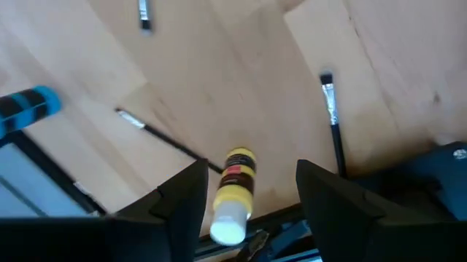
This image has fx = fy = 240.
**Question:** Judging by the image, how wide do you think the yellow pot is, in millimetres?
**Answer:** roughly 32 mm

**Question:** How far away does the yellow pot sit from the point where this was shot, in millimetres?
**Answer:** roughly 198 mm

